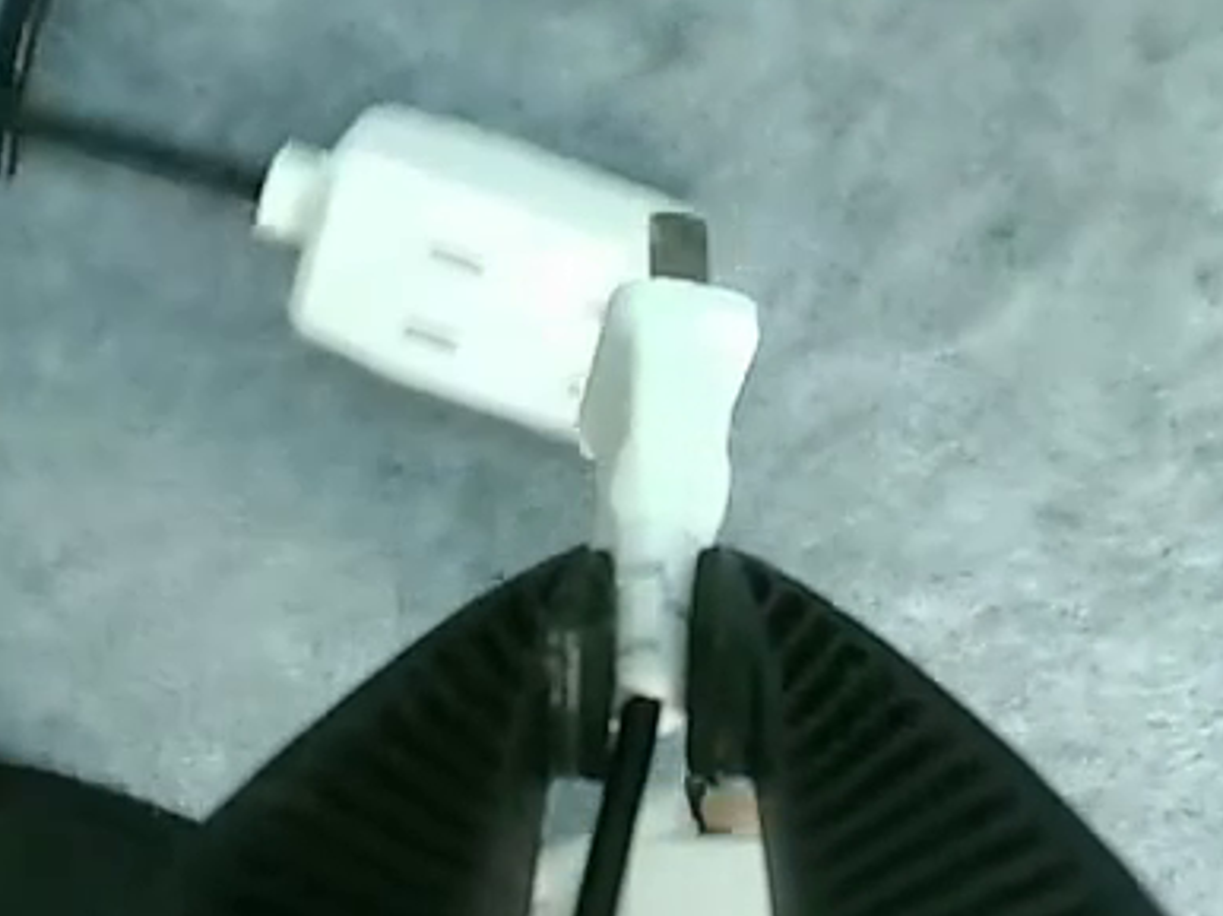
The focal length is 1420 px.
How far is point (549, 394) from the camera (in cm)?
18.6
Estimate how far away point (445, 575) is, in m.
0.228
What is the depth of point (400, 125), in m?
0.179
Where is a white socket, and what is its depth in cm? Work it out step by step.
Location: (451, 270)
Edges: (417, 387), (509, 137)
Size in the image = sqrt((509 - 417)^2 + (387 - 137)^2) = 266 px
Actual size ≈ 3.5 cm
Distance = focal length * actual size / size in the image = 1420 * 3.5 / 266 = 18.7 cm
